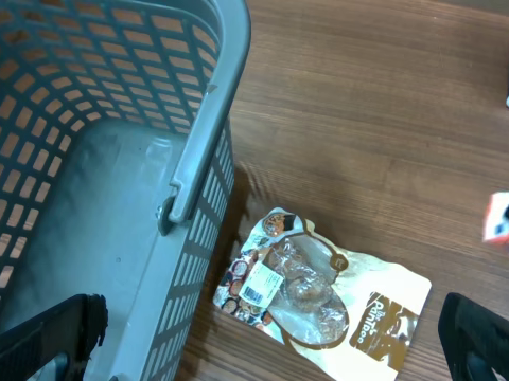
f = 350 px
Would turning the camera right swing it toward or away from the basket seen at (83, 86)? Away from
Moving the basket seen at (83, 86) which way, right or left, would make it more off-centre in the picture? Left
